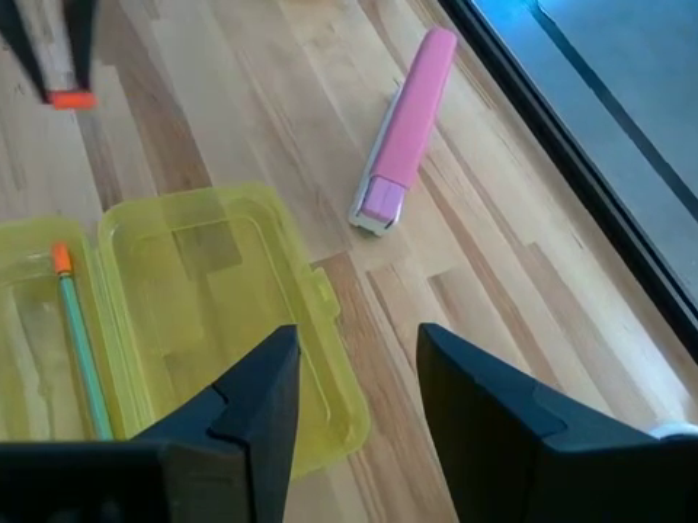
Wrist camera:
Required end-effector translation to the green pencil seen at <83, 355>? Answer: left 6.8 in, down 4.6 in and forward 7.2 in
